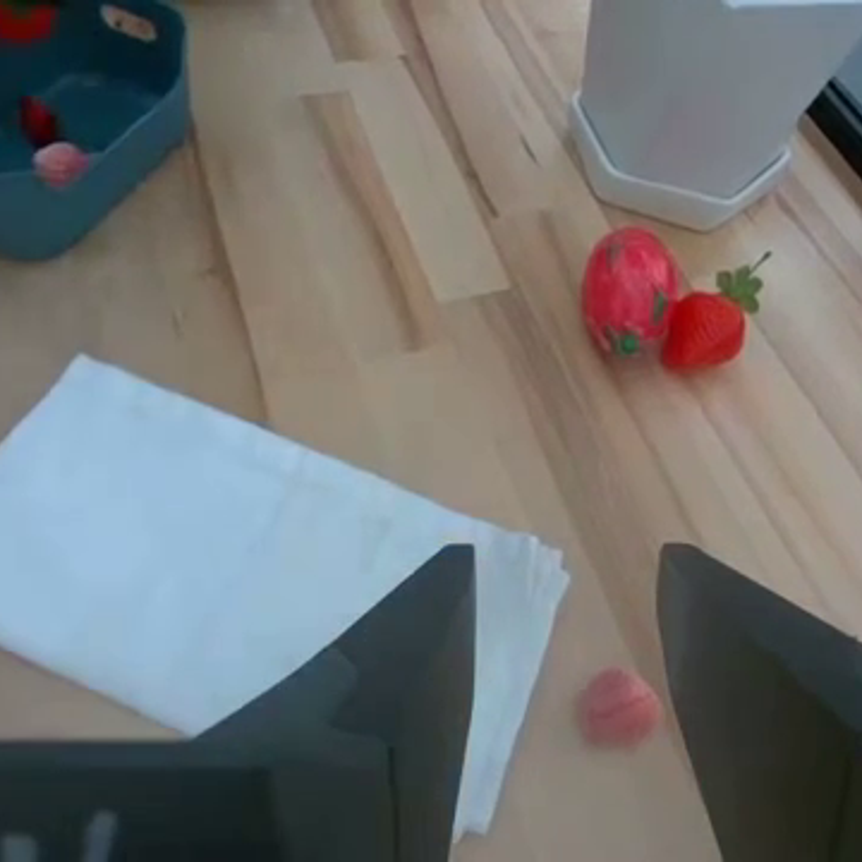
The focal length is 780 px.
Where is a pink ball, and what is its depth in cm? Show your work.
Location: (618, 702)
Edges: (620, 669), (620, 748)
Size in pixels = 748 - 669 = 79 px
True size: about 2.8 cm
Distance from the camera = focal length * true size / size in pixels = 780 * 2.8 / 79 = 27.6 cm
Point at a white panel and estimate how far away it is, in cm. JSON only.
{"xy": [223, 563], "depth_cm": 30.3}
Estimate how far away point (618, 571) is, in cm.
33.0
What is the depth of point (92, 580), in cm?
29.4
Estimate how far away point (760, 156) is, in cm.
41.4
